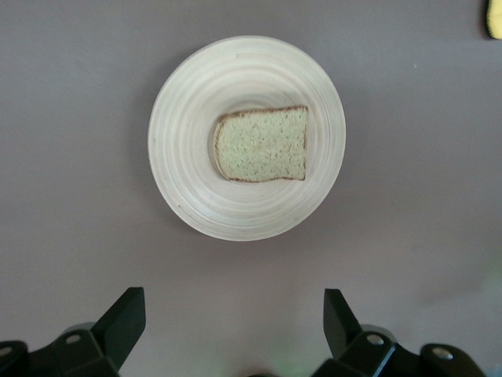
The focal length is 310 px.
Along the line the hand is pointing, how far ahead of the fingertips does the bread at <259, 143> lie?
12.2 inches.
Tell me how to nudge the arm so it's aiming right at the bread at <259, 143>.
Right: 0.7 inches and up: 4.3 inches.
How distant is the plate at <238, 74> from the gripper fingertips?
13.7 inches.
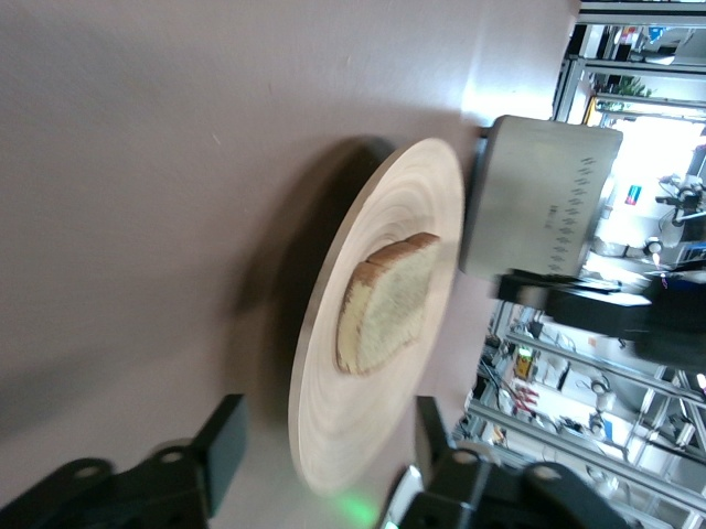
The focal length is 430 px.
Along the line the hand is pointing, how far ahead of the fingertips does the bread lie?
5.4 inches.
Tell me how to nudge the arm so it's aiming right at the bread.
Right: 1.1 inches and up: 0.7 inches.
